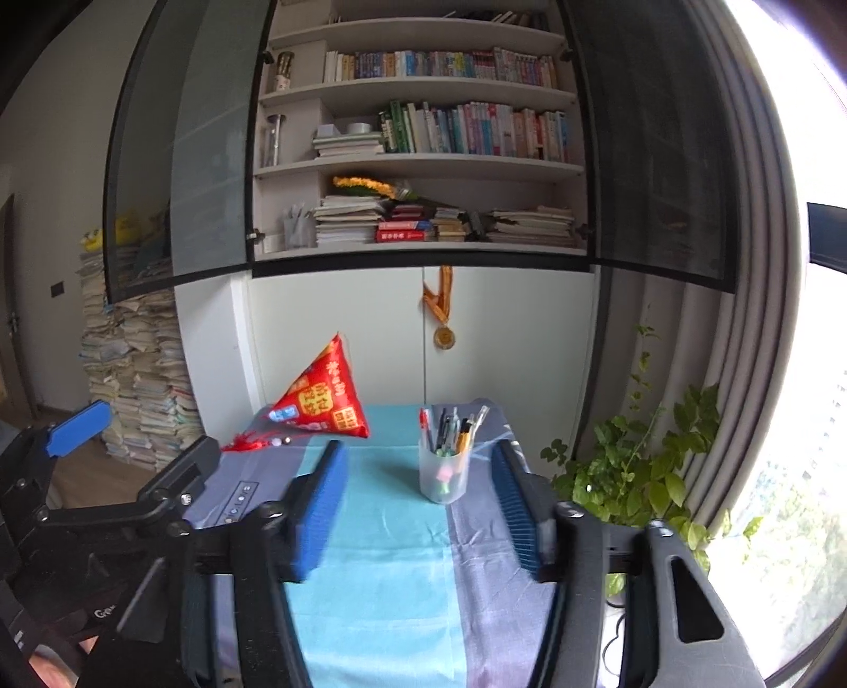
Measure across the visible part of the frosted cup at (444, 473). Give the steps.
Physical size ≈ 7.2 cm
Endpoints: (419, 470), (467, 476)
Size in pixels = sqrt((467 - 419)^2 + (476 - 470)^2) = 48 px
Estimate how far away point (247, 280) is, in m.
0.864
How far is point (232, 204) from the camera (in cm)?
73.2
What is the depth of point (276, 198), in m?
0.857
